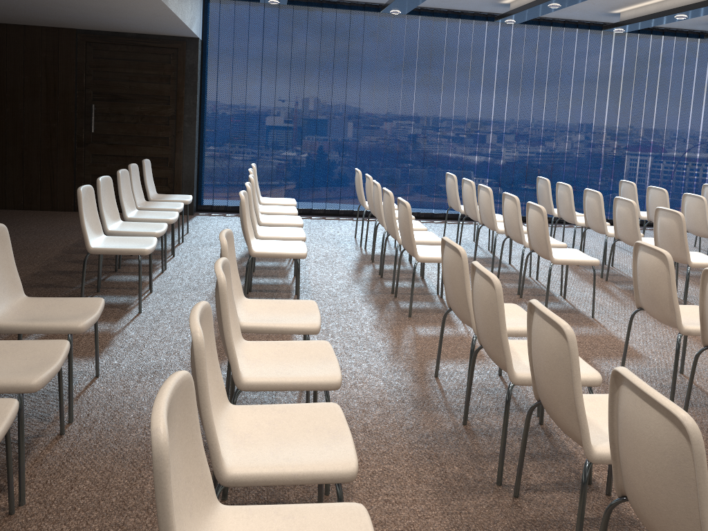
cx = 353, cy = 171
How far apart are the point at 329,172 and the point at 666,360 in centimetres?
554

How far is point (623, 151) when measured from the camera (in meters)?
9.55

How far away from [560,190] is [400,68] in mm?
3077

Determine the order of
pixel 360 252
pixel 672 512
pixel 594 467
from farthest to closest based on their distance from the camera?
pixel 360 252
pixel 594 467
pixel 672 512

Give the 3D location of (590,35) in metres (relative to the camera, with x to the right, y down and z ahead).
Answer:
(3.62, -2.08, 9.26)

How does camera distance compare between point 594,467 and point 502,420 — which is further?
point 502,420

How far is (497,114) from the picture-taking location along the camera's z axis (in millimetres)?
9190

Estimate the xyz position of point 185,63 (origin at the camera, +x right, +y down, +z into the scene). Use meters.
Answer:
(-2.30, -1.49, 8.29)

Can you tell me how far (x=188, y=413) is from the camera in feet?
5.09

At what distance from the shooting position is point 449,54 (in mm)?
8990

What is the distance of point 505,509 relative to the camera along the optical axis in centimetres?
245

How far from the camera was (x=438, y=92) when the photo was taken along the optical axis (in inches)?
356

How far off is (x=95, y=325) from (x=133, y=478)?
3.54ft

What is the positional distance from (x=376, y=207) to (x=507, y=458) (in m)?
3.38

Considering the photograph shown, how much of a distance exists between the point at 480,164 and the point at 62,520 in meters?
7.74

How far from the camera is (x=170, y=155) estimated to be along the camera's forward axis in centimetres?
840

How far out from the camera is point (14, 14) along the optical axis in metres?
6.92

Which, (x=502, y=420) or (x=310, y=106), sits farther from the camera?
(x=310, y=106)

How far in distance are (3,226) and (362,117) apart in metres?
6.18

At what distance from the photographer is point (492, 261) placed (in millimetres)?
6117

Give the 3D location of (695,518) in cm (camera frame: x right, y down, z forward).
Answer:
(82, 83, 146)

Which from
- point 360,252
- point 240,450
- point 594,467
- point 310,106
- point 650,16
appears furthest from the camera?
point 310,106

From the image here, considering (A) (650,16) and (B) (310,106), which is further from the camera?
(B) (310,106)
